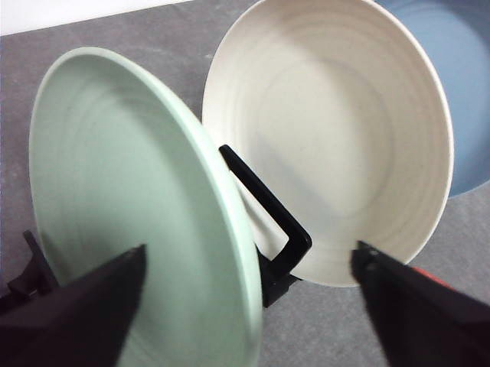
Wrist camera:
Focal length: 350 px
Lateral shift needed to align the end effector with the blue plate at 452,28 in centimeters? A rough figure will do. right by 18 centimeters
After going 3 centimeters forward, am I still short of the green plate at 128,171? yes
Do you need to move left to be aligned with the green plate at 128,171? yes
